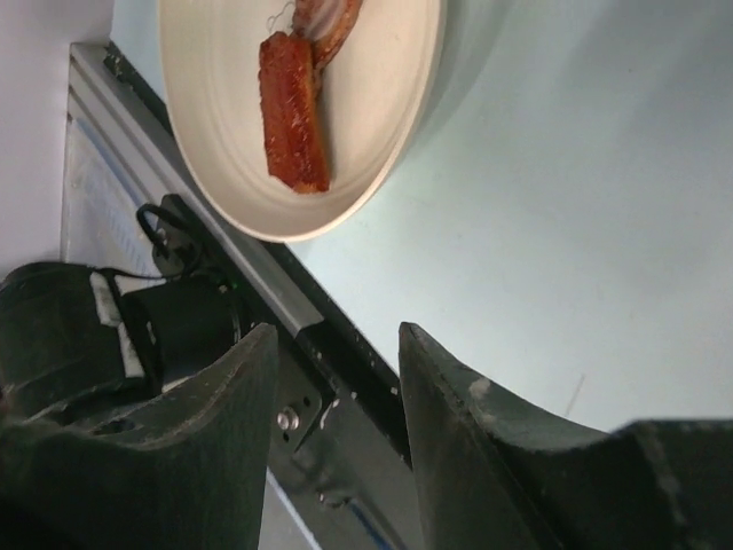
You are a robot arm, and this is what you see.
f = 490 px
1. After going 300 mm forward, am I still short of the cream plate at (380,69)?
Nope.
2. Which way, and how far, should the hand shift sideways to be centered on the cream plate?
19 mm right.
